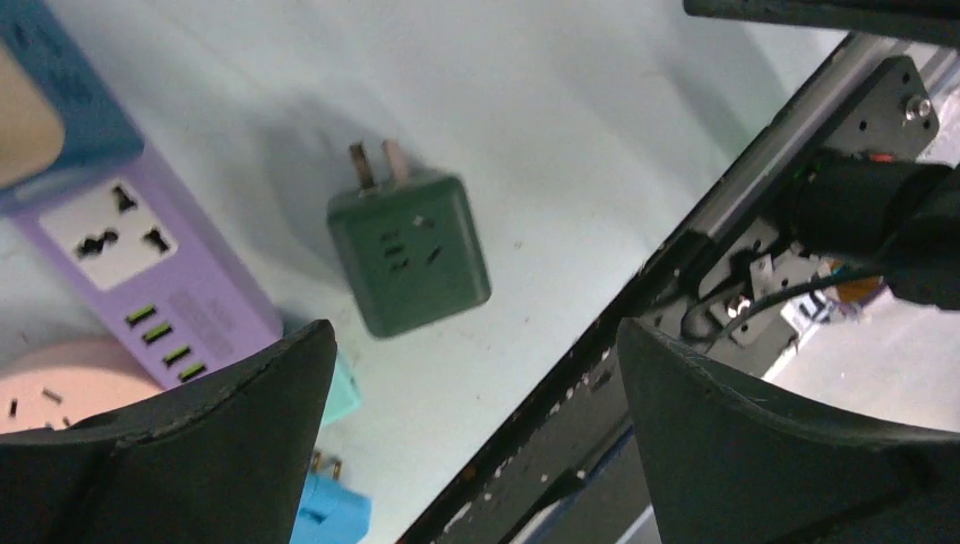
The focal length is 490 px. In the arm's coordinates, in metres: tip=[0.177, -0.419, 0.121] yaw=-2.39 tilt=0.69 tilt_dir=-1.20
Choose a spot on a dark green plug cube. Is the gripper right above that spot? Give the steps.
Dark green plug cube: pixel (401, 223)
Where the gripper would land: (437, 284)
Gap right in the picture ≈ -0.014 m
Gap up in the picture ≈ 0.026 m
Picture right, in the arm's axes = (cos(yaw), sin(yaw)) = (cos(-2.39), sin(-2.39)) = (-0.731, -0.683)
Picture up, in the arm's axes = (-sin(yaw), cos(yaw)) = (0.683, -0.731)
Move = gap right × picture right + gap up × picture up = -0.014 × (-0.731, -0.683) + 0.026 × (0.683, -0.731) = (0.028, -0.009) m
New position = tip + move = (0.177, -0.419) + (0.028, -0.009) = (0.205, -0.428) m
Length of the move = √(0.028² + (-0.009)²) = 0.029 m
Lined up (within 0.02 m)? 0.029 ≥ 0.02, so no
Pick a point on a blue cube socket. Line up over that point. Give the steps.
Blue cube socket: pixel (65, 93)
Where the gripper would land: (437, 284)
Gap right in the picture ≈ -0.112 m
Gap up in the picture ≈ 0.070 m
Picture right, in the arm's axes = (cos(yaw), sin(yaw)) = (cos(-2.39), sin(-2.39)) = (-0.731, -0.683)
Picture up, in the arm's axes = (-sin(yaw), cos(yaw)) = (0.683, -0.731)
Move = gap right × picture right + gap up × picture up = -0.112 × (-0.731, -0.683) + 0.070 × (0.683, -0.731) = (0.130, 0.025) m
New position = tip + move = (0.177, -0.419) + (0.130, 0.025) = (0.307, -0.394) m
Length of the move = √(0.130² + 0.025²) = 0.132 m
Lined up to begin with (within 0.02 m)? 0.132 ≥ 0.02, so no
